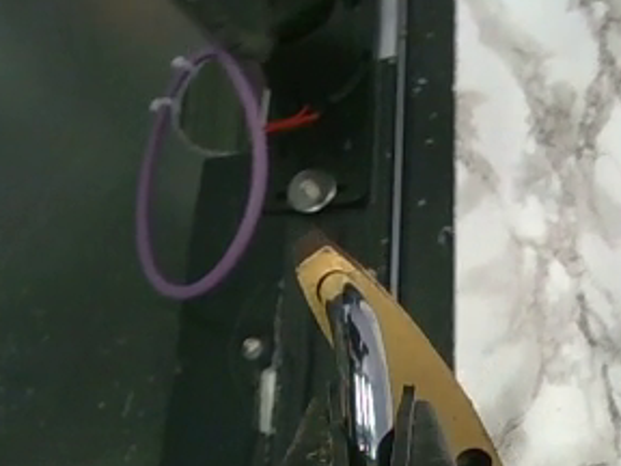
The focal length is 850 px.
**Of the point at x=98, y=115 and the point at x=449, y=348, which sits deeper in the scene? Answer in JSON.**
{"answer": "point at x=98, y=115"}

**So how far is the point at x=164, y=288 from the point at x=468, y=346? Report lengths in centimeters. Answer in JSON.**
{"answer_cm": 18.7}

**Compared with the point at x=468, y=346, is the point at x=104, y=262 closer to the camera? Answer in JSON.**
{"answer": false}

**How far does the point at x=451, y=195 lie from the point of view of this shot? Report lengths in centimeters. Answer in JSON.**
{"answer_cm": 48.7}

**I want to know how far the point at x=164, y=288 is from the camera. Report lengths in centimeters. Answer in JSON.**
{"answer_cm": 51.3}

